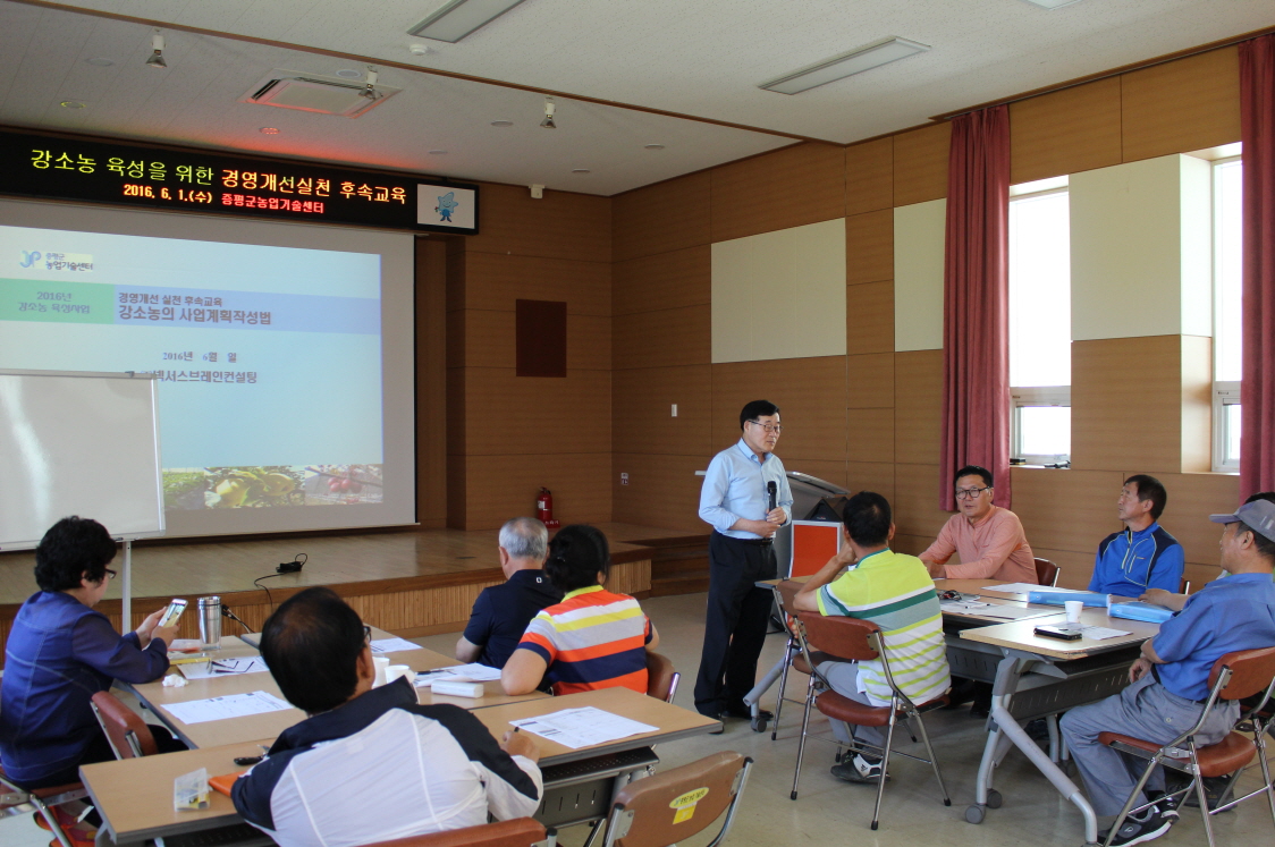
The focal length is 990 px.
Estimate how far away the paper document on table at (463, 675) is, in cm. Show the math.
Edge pixels: (416, 677), (501, 670)
Real span ≈ 25.7 cm
Span in pixels = sqrt((501 - 416)^2 + (677 - 670)^2) = 85 px
Distance from the camera = focal length * real span / span in pixels = 990 * 25.7 / 85 = 299.3 cm
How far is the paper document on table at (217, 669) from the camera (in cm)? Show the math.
Edge pixels: (181, 672), (265, 662)
Real span ≈ 27.3 cm
Span in pixels = sqrt((265 - 181)^2 + (672 - 662)^2) = 85 px
Distance from the camera = focal length * real span / span in pixels = 990 * 27.3 / 85 = 318.0 cm
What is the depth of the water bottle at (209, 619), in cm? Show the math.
Edge pixels: (208, 595), (211, 649)
Real span ≈ 19.3 cm
Span in pixels = sqrt((211 - 208)^2 + (649 - 595)^2) = 54 px
Distance from the camera = focal length * real span / span in pixels = 990 * 19.3 / 54 = 353.8 cm
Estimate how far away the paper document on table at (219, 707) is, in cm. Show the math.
Edge pixels: (173, 716), (284, 699)
Real span ≈ 31.1 cm
Span in pixels = sqrt((284 - 173)^2 + (716 - 699)^2) = 112 px
Distance from the camera = focal length * real span / span in pixels = 990 * 31.1 / 112 = 274.9 cm
